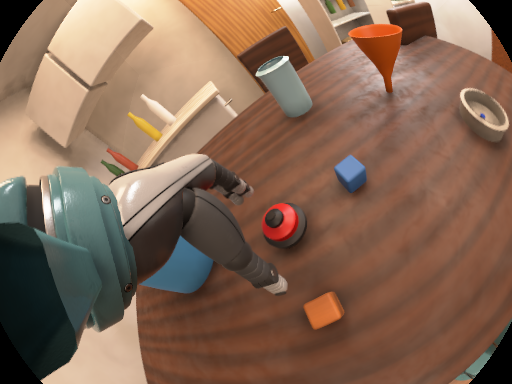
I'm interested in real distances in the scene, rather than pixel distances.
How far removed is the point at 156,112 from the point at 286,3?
1924mm

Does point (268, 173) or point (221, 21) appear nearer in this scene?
point (268, 173)

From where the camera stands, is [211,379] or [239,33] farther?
[239,33]

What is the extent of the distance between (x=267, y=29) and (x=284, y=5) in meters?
0.538

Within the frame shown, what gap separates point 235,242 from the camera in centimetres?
9.3

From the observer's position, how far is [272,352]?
162 millimetres

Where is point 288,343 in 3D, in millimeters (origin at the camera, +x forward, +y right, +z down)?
(161, 42, 196)

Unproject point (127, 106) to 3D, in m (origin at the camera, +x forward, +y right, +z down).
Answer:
(1.447, -1.494, -0.994)

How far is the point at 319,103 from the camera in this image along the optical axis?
349 millimetres

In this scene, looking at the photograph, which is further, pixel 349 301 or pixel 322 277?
pixel 322 277

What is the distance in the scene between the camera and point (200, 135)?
3.581 ft

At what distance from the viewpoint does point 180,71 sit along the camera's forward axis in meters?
1.434

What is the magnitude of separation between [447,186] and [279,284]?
0.247 metres

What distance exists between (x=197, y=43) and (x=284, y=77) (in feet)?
5.874

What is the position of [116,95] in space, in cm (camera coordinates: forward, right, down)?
(130.0, -159.6, -110.4)

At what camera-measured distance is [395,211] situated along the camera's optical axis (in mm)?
168

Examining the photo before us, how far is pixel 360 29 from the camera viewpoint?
0.596 feet

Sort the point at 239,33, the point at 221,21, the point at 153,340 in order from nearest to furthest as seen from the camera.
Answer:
the point at 153,340
the point at 221,21
the point at 239,33

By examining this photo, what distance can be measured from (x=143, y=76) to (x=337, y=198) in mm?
2141

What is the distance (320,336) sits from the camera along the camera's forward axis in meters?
0.147

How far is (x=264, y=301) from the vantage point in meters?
0.213

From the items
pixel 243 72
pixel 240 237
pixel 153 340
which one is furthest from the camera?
pixel 243 72

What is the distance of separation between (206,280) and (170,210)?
28.6 cm
